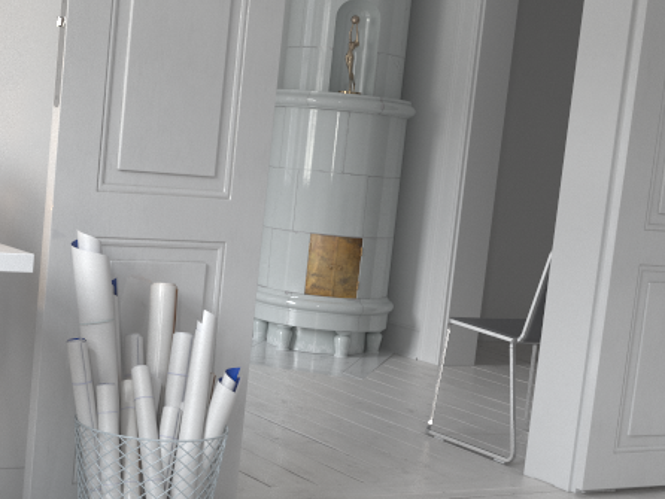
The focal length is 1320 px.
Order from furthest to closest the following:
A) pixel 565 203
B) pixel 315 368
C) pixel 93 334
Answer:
pixel 315 368
pixel 565 203
pixel 93 334

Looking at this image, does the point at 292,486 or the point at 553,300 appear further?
the point at 553,300

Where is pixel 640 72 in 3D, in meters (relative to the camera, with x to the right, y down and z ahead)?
(0.96, -0.55, 4.28)

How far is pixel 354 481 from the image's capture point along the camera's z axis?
4231mm

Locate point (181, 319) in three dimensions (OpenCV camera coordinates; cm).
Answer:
(-40, 18, 343)

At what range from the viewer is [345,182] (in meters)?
6.75

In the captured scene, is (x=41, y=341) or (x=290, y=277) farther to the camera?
(x=290, y=277)

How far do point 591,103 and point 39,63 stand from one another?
1976mm

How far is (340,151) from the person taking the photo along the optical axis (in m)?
6.73

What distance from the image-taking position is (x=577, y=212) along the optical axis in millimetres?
4470

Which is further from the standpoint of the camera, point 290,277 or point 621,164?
point 290,277

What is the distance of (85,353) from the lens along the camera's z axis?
304cm

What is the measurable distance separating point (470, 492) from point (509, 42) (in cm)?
329

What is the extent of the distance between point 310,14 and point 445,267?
4.82 ft

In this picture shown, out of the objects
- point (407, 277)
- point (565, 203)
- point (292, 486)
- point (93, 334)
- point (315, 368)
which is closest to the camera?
point (93, 334)

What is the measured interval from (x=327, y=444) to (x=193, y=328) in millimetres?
1401

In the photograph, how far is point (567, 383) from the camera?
4.46m

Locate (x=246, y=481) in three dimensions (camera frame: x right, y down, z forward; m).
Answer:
(-0.27, 0.72, 4.07)

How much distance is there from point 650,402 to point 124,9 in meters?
2.30

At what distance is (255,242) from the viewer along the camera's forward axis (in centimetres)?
357

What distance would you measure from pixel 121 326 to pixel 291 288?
11.6 feet

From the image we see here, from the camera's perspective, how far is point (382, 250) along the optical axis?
22.7 feet

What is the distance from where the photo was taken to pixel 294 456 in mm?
4490
